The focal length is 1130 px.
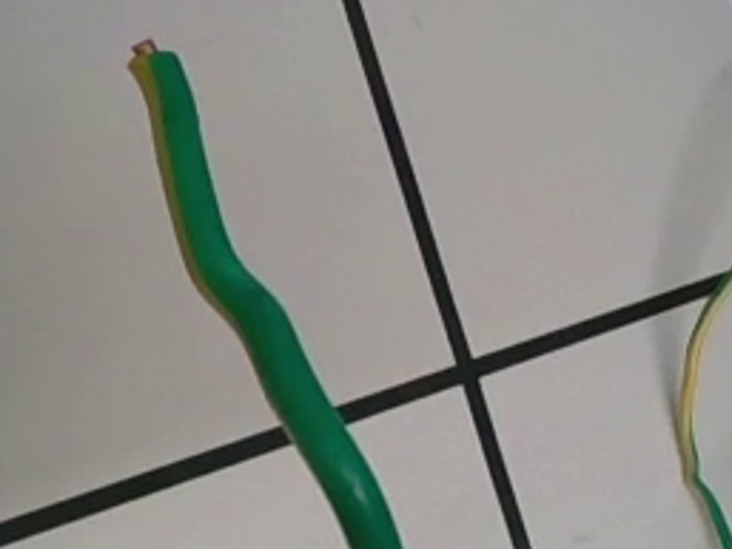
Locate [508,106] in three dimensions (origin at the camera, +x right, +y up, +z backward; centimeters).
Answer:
(3.0, 3.5, -23.7)

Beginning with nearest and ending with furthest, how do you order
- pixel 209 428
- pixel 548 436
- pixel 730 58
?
pixel 209 428 < pixel 548 436 < pixel 730 58

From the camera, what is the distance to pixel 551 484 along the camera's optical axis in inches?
8.91

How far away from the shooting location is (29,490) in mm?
186

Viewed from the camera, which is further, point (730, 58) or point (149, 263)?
point (730, 58)

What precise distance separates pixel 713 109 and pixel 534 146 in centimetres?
5.1

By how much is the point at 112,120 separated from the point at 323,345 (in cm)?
5.6

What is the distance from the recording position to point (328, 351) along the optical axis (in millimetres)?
212

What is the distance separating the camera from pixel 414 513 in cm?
21.4

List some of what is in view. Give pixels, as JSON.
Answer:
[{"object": "green cable", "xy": [289, 371]}]

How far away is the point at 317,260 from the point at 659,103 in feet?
0.300

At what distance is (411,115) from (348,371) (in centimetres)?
5.4

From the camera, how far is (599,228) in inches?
9.49

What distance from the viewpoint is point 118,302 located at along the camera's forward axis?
197 mm

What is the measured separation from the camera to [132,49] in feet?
0.676

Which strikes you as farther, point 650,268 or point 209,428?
point 650,268

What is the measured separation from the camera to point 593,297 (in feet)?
0.779

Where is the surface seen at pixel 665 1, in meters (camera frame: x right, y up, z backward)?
(0.068, 0.062, -0.258)
